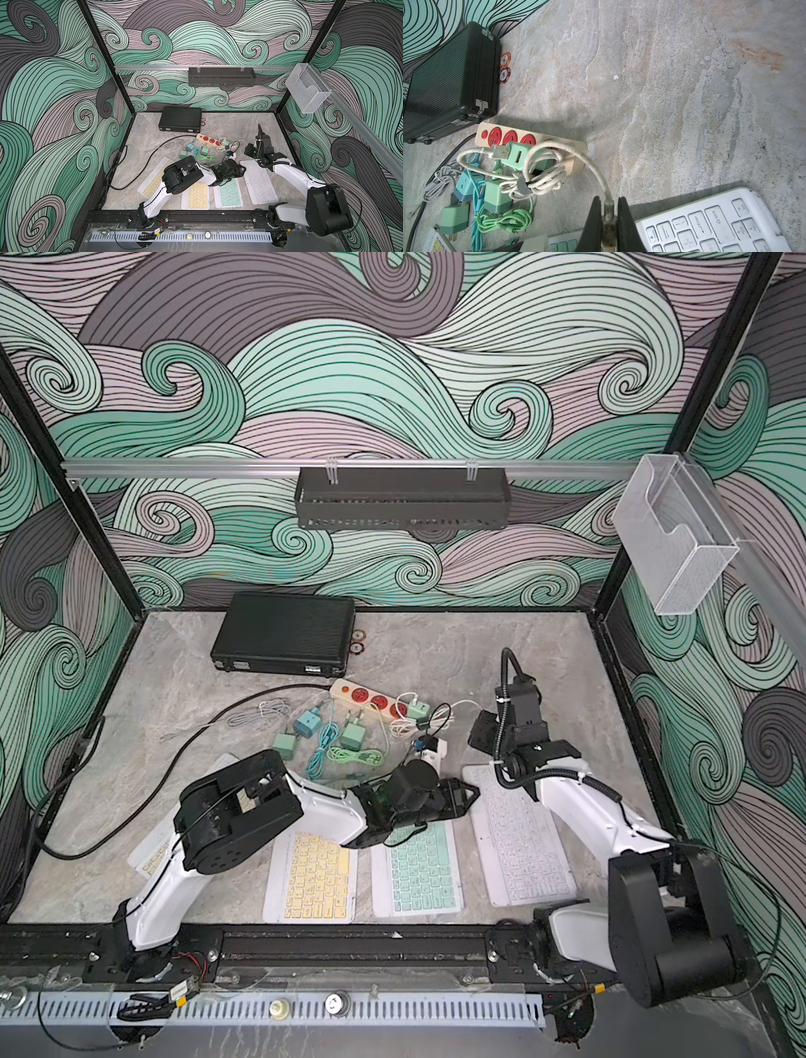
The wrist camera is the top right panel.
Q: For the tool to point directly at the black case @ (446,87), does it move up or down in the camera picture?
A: up
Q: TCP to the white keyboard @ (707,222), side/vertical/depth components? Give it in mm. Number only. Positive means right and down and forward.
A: 104, 64, 28
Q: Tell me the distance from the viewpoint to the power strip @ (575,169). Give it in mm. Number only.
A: 198
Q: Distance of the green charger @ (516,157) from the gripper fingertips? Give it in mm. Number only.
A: 126
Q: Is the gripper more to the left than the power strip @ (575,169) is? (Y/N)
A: N
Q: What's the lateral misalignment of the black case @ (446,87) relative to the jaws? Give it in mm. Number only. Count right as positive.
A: -354
